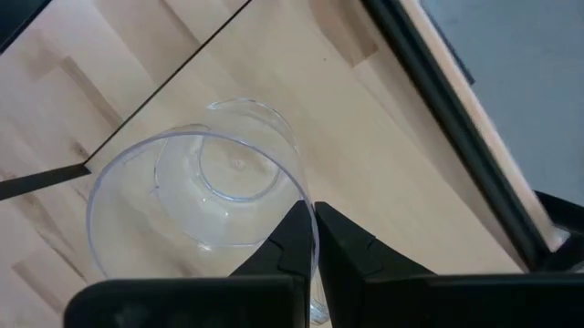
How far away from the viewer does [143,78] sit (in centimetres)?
25.8

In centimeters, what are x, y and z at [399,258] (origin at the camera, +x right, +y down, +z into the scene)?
(2.5, 2.1, 6.7)

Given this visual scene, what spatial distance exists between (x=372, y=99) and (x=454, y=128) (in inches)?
3.79

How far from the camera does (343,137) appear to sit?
0.228 m

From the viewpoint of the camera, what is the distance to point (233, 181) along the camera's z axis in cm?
17.6

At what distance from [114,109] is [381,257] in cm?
27.2

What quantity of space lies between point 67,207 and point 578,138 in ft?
3.615

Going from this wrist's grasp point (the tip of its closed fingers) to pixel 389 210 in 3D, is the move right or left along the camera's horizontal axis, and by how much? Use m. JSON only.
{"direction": "right", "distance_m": 0.069}

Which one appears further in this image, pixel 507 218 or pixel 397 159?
pixel 507 218

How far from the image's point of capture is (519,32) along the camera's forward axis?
0.712 metres

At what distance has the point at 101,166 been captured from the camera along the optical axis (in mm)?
223

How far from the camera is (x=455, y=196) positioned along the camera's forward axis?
0.239 m

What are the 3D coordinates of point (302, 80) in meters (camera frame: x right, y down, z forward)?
(0.009, -0.062, 0.220)

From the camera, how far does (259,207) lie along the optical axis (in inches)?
6.91

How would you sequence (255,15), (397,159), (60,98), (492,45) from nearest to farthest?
(255,15) < (397,159) < (60,98) < (492,45)

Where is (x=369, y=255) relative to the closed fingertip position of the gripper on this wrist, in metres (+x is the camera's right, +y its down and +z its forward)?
(0.007, 0.002, -0.042)

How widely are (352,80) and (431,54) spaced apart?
0.088 meters

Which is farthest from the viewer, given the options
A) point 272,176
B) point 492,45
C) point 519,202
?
point 492,45

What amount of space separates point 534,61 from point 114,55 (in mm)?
906

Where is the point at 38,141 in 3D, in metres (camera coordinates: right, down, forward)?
(-0.226, -0.020, 0.263)

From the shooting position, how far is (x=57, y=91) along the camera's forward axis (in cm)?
25.7

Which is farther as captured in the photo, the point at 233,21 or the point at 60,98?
the point at 60,98

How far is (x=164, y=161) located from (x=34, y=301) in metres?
0.252

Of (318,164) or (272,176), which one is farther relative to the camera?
(318,164)

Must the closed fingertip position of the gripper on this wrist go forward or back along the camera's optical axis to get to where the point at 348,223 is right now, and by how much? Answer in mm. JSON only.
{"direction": "back", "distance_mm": 23}

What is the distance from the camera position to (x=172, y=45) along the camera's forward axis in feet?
0.835

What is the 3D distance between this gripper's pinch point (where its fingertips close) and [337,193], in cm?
12.8
